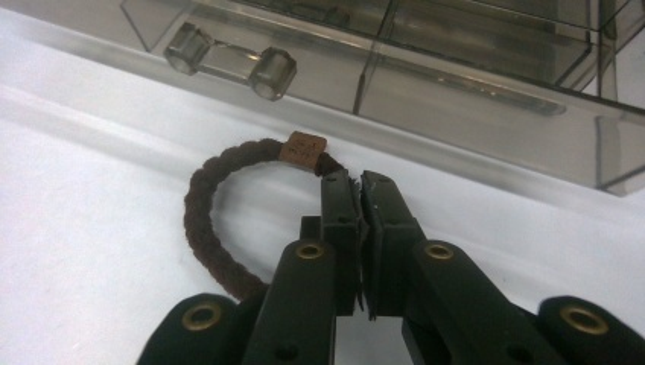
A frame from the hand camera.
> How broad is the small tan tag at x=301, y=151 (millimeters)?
The small tan tag at x=301, y=151: about 12 mm.
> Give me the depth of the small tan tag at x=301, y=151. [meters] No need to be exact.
I'd estimate 0.11 m.
